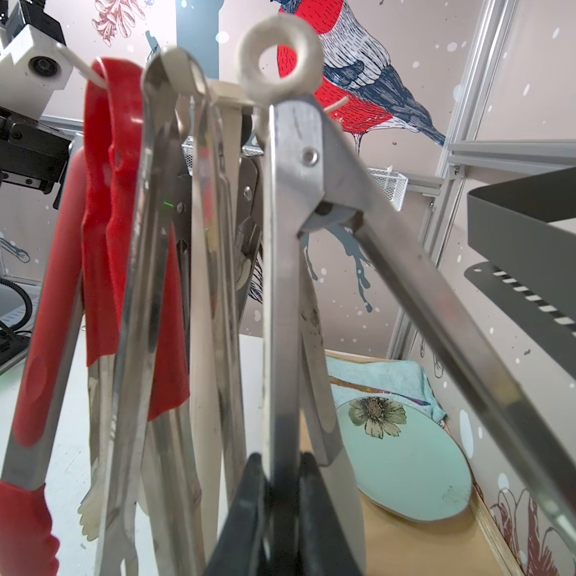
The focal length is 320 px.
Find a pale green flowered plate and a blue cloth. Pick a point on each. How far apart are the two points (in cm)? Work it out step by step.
Pale green flowered plate: at (405, 457), depth ≈ 47.3 cm
Blue cloth: at (399, 380), depth ≈ 61.8 cm
Offset in the image plane ≈ 7.8 cm
Depth offset = 61.8 - 47.3 = 14.5 cm
Straight-line distance = sqrt(offset in the image plane^2 + depth offset^2) = sqrt(7.8^2 + 14.5^2) = 16.5 cm
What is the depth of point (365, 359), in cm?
68.6
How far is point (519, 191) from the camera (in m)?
0.238
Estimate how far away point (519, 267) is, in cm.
17.4
